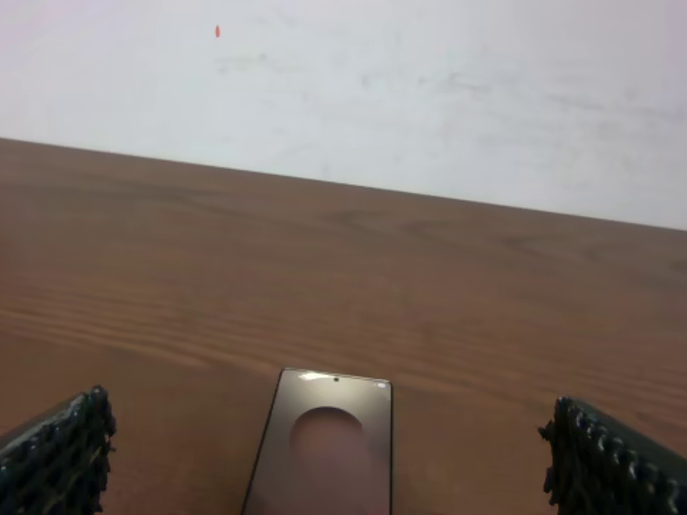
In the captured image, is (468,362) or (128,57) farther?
(128,57)

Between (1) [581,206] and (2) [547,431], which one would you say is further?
(1) [581,206]

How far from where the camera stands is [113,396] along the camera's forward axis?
0.955ft

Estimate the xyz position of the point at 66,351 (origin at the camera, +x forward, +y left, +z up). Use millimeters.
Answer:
(318, 191, -65)

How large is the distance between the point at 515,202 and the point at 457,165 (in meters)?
0.100

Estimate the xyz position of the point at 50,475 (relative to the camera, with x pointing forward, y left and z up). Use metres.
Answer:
(0.074, 0.047, -0.035)

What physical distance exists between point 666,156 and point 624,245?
0.140m

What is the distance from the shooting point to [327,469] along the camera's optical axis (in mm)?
267

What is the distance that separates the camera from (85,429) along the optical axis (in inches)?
3.28

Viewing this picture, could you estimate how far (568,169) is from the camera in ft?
1.964

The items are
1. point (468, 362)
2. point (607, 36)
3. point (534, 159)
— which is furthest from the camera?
point (534, 159)

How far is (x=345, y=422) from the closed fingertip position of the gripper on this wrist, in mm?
212

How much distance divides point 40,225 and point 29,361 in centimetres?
19.2

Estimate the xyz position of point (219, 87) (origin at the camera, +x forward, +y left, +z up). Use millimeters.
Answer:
(556, 149, 203)

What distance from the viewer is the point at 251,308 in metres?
0.378

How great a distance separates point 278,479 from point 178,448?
6.1 centimetres

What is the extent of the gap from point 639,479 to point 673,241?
0.635m

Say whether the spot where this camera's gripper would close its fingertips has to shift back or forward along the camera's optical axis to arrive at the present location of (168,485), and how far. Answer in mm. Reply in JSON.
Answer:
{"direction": "forward", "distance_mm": 152}

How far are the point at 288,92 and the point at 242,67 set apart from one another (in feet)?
0.194

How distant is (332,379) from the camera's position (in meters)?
0.317

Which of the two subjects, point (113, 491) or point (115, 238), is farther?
point (115, 238)

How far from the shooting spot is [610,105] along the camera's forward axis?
555 mm

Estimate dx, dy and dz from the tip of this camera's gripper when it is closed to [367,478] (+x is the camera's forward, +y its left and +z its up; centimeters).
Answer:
(16.9, -1.5, -9.2)

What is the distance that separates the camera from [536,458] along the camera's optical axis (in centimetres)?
28.7

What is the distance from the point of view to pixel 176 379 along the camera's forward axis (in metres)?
0.309

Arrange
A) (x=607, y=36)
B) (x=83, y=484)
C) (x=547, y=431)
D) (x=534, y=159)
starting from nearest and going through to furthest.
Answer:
(x=83, y=484)
(x=547, y=431)
(x=607, y=36)
(x=534, y=159)

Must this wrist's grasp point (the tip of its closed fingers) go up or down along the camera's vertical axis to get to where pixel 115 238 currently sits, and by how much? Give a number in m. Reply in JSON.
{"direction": "up", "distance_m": 0.052}
